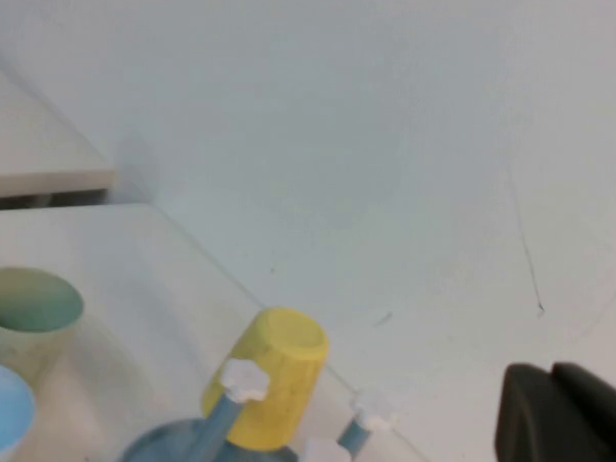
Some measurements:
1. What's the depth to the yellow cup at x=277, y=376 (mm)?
422
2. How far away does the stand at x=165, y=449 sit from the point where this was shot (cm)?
45.7
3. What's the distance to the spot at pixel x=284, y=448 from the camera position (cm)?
48.6
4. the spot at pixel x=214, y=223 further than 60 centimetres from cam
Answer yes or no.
yes
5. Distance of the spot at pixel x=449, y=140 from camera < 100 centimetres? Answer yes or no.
yes
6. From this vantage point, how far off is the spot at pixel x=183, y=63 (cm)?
75.1
